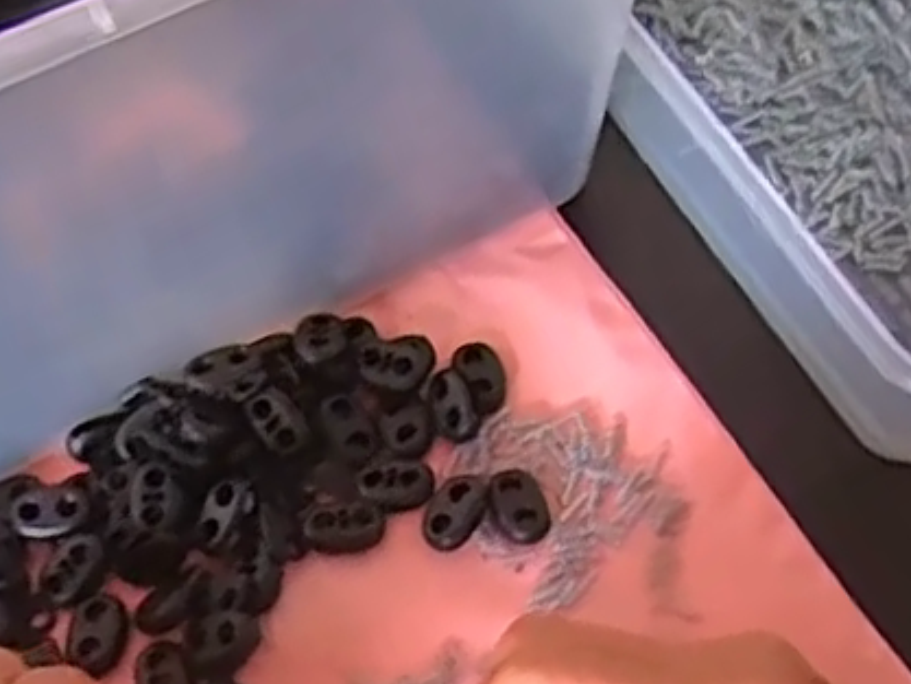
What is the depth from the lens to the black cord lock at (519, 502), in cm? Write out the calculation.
Opposite edges: (519, 468), (519, 545)
Actual size parallel to the image plane ≈ 2.1 cm
Size in pixels = 545 − 468 = 77 px
Focal length ≈ 1260 px
Depth = focal length × actual size / size in pixels = 1260 × 2.1 / 77 = 34.4 cm
